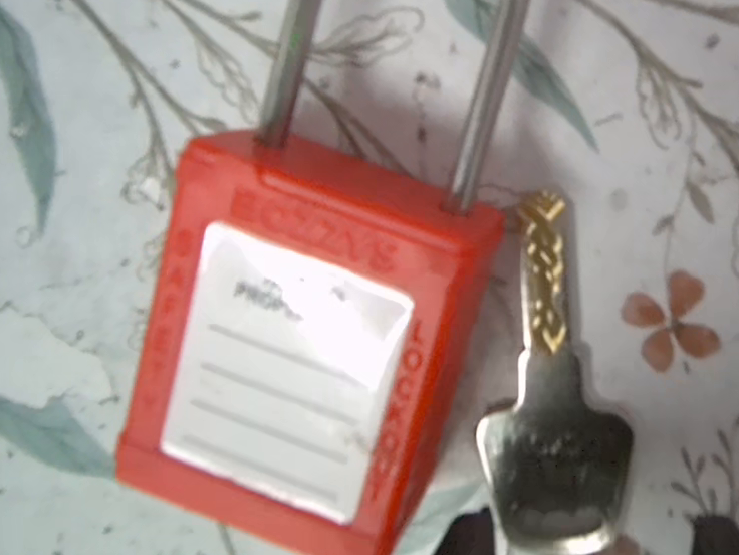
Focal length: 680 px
> I'd like the distance from the camera to the spot at (90, 362).
The distance between the camera and the spot at (90, 362) comes out to 133 mm.
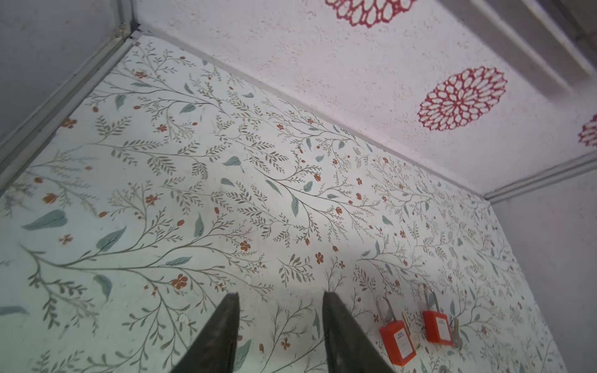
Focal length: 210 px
> I'd like the distance from the camera to the spot at (230, 141).
The distance between the camera and the spot at (230, 141) comes out to 374 mm.
